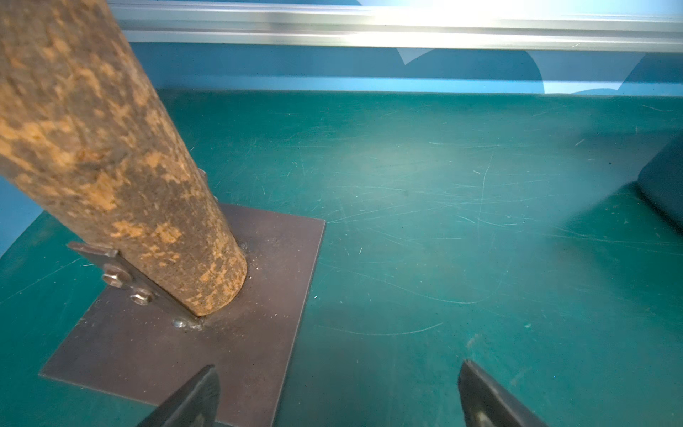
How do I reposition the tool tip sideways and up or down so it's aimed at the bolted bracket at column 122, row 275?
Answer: left 9.3 centimetres, up 2.3 centimetres
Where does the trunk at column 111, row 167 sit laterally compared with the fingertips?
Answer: left 7.3 centimetres
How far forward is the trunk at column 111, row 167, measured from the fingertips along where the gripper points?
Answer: 1.4 centimetres
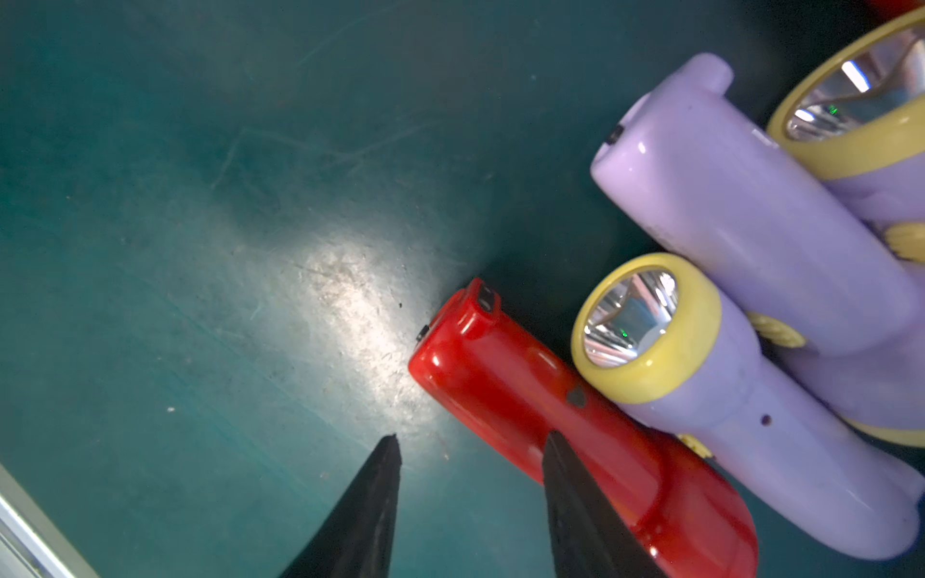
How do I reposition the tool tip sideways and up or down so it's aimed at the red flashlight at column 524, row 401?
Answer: right 1.9 centimetres, up 1.4 centimetres
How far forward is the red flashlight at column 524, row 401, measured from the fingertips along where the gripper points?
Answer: 0.9 centimetres
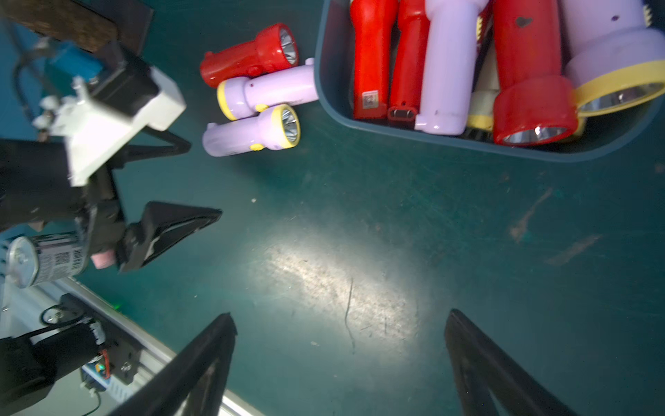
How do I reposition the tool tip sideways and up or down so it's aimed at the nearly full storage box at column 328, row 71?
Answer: left 0.4 centimetres, up 9.1 centimetres
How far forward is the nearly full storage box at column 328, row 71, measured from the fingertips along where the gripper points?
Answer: 19.3 centimetres
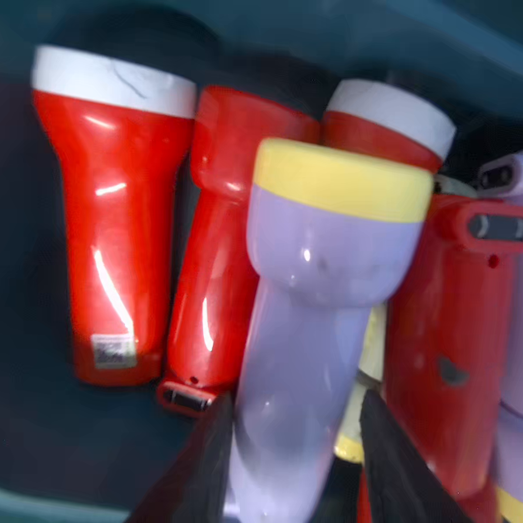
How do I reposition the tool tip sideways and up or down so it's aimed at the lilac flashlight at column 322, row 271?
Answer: right 0.8 centimetres, up 5.1 centimetres
